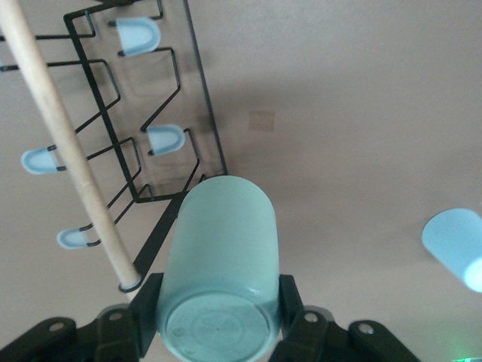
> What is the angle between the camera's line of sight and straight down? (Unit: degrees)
25
